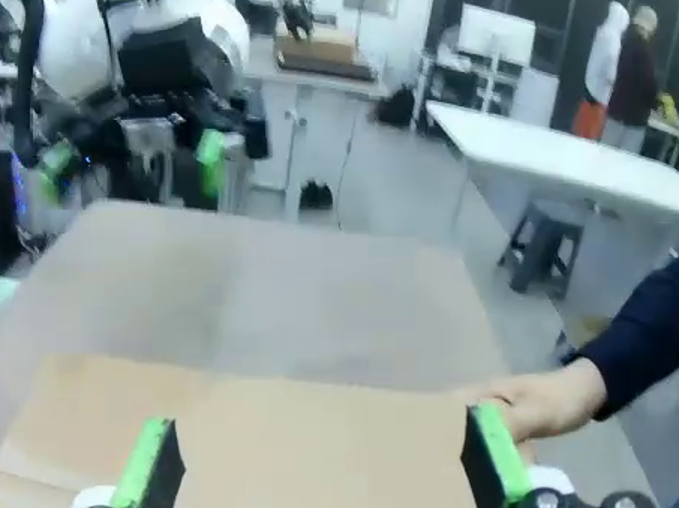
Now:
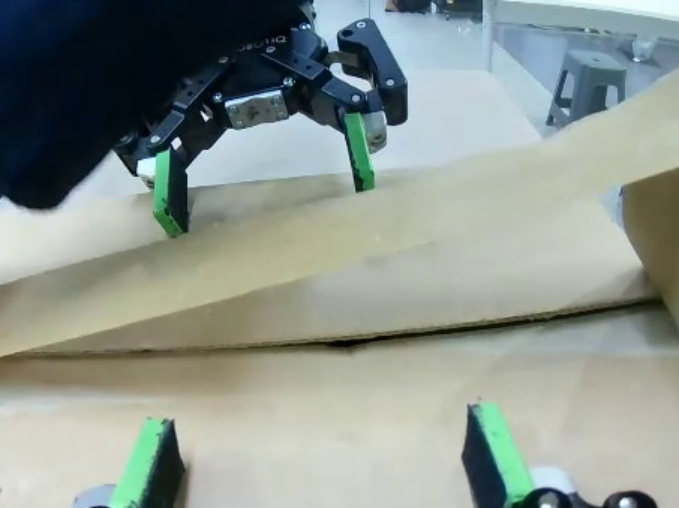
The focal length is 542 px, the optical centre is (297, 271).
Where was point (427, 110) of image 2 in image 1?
[400, 283]
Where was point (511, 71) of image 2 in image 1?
[475, 204]
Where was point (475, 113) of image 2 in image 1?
[440, 293]
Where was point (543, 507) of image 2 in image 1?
on the gripper
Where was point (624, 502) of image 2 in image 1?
on the gripper
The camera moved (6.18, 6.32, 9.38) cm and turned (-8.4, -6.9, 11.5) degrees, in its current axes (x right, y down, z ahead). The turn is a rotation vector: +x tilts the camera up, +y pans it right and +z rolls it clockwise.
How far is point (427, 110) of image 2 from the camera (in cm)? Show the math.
Match in image 1: (400, 283)
Lens distortion: too large to triangulate
Depth ≈ 59.4 cm
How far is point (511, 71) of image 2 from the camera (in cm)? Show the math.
Match in image 1: (475, 204)
Lens distortion: too large to triangulate
Depth ≈ 296.2 cm
